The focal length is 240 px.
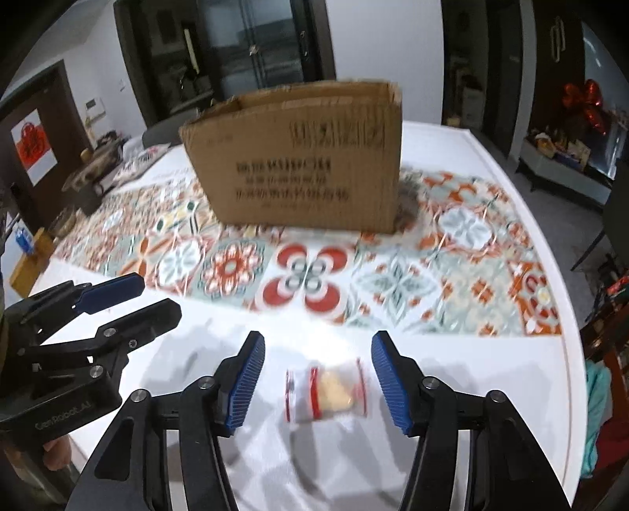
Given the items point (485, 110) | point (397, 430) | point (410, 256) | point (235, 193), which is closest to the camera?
point (397, 430)

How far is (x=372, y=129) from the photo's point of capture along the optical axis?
0.17 meters

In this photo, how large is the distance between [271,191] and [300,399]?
206 mm

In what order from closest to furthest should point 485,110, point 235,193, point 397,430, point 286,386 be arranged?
point 397,430, point 286,386, point 235,193, point 485,110

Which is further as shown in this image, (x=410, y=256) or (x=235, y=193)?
(x=235, y=193)

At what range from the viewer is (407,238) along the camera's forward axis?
0.26m

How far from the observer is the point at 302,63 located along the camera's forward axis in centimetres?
102.3

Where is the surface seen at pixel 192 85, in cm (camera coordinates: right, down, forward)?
(-163.3, -241.2, 213.3)

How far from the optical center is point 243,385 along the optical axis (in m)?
0.08

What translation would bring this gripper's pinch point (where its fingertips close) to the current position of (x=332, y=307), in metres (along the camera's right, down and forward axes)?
(0.012, -0.003, 0.089)

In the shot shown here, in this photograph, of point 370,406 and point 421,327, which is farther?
point 421,327

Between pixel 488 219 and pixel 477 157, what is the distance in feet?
0.74

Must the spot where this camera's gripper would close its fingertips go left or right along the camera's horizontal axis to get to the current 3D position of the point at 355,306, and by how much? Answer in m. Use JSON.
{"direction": "right", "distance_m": 0.033}

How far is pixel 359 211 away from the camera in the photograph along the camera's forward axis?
24.6 centimetres

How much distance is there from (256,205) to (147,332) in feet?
0.67

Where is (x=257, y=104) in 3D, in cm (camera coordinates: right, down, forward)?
(-9.0, -24.9, 29.2)

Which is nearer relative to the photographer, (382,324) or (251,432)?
(251,432)

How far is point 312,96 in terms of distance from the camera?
271 mm

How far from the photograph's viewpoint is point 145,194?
18.84 inches

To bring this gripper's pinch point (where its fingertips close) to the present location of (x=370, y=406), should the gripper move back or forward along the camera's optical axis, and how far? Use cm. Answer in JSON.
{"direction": "forward", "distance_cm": 2.9}

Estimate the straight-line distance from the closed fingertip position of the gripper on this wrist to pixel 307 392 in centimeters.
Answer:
7.1

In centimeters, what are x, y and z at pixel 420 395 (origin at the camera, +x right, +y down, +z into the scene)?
(3.4, 4.2, 6.9)

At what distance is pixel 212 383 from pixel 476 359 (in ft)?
0.65

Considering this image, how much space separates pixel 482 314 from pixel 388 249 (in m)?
0.12

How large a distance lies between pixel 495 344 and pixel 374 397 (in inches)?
4.72

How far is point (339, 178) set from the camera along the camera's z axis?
8.57 inches

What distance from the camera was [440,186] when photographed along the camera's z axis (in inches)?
12.62
